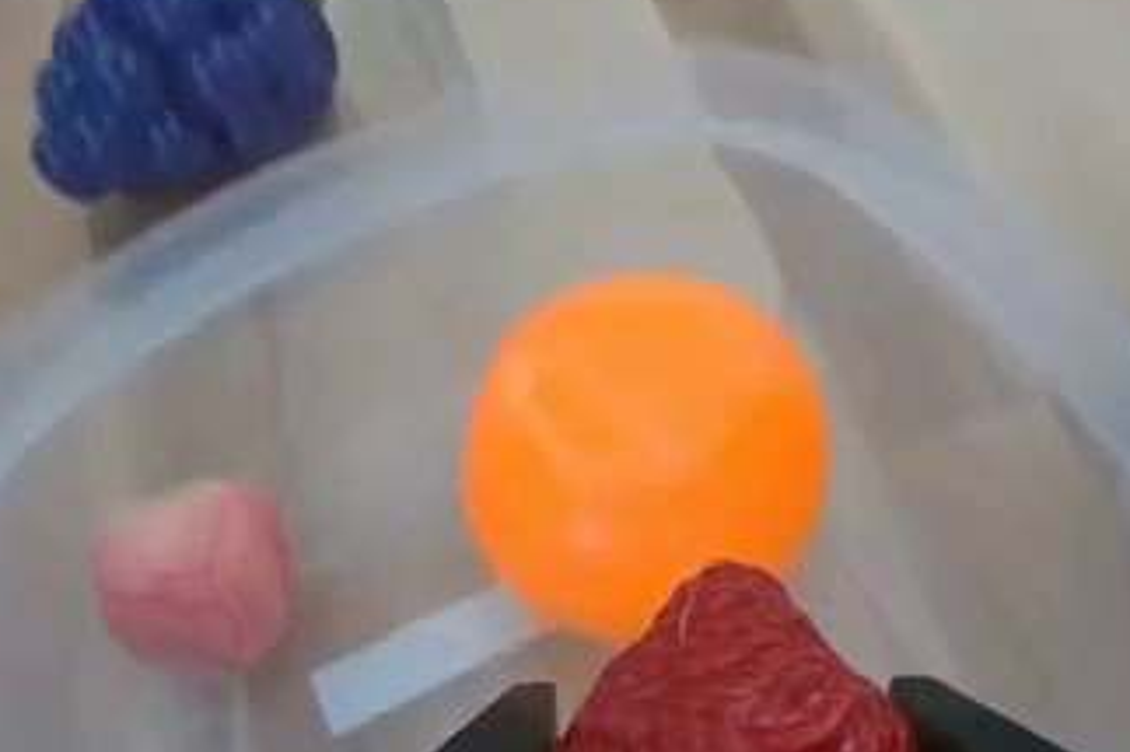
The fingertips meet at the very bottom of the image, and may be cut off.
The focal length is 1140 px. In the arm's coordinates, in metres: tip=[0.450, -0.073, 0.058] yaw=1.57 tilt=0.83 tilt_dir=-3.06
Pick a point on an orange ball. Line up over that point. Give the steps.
Orange ball: at (648, 445)
Where the gripper would land: (724, 720)
Offset right in the picture: about -0.008 m
Offset up in the picture: about 0.043 m
Picture right, in the arm's axes = (cos(yaw), sin(yaw)) = (cos(1.57), sin(1.57)) = (0.001, 1.000)
Picture up, in the arm's axes = (-sin(yaw), cos(yaw)) = (-1.000, 0.001)
Move = offset right * picture right + offset up * picture up = -0.008 * (0.001, 1.000) + 0.043 * (-1.000, 0.001) = (-0.043, -0.008) m
New position = tip + move = (0.450, -0.073) + (-0.043, -0.008) = (0.407, -0.081) m
Length of the move = sqrt((-0.043)^2 + (-0.008)^2) = 0.044 m
Already lined up (within 0.02 m)? 0.044 >= 0.02, so no
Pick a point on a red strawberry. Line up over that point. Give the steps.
Red strawberry: at (725, 715)
Where the gripper would land: (724, 720)
Offset right in the picture: about 0.000 m
Offset up in the picture: about -0.006 m
Picture right, in the arm's axes = (cos(yaw), sin(yaw)) = (cos(1.57), sin(1.57)) = (0.001, 1.000)
Picture up, in the arm's axes = (-sin(yaw), cos(yaw)) = (-1.000, 0.001)
Move = offset right * picture right + offset up * picture up = 0.000 * (0.001, 1.000) + (-0.006) * (-1.000, 0.001) = (0.006, 0.000) m
New position = tip + move = (0.450, -0.073) + (0.006, 0.000) = (0.456, -0.073) m
Length of the move = sqrt(0.006^2 + 0.000^2) = 0.006 m
Already lined up (within 0.02 m)? 0.006 < 0.02, so yes
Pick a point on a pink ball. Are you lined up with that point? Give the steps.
Pink ball: at (187, 561)
Where the gripper would land: (724, 720)
Offset right in the picture: about -0.079 m
Offset up in the picture: about 0.039 m
Picture right, in the arm's axes = (cos(yaw), sin(yaw)) = (cos(1.57), sin(1.57)) = (0.001, 1.000)
Picture up, in the arm's axes = (-sin(yaw), cos(yaw)) = (-1.000, 0.001)
Move = offset right * picture right + offset up * picture up = -0.079 * (0.001, 1.000) + 0.039 * (-1.000, 0.001) = (-0.039, -0.079) m
New position = tip + move = (0.450, -0.073) + (-0.039, -0.079) = (0.411, -0.152) m
Length of the move = sqrt((-0.039)^2 + (-0.079)^2) = 0.088 m
Lined up (within 0.02 m)? 0.088 >= 0.02, so no
